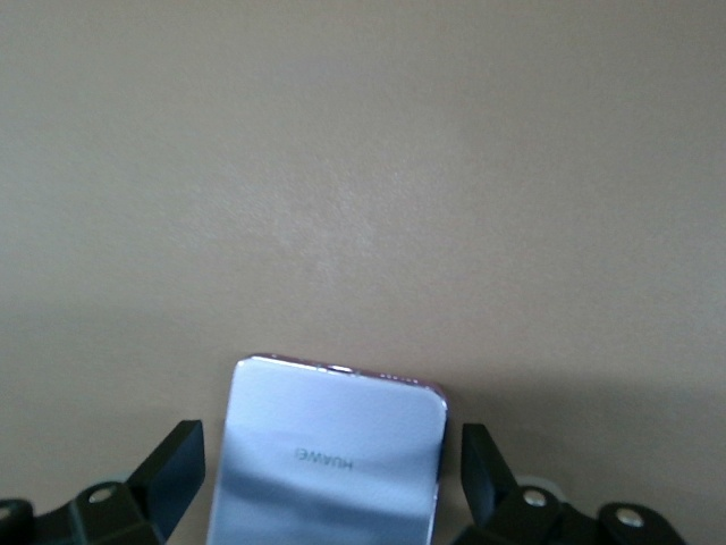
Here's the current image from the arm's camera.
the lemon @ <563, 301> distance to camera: not found
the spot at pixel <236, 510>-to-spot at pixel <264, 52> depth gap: 1 in
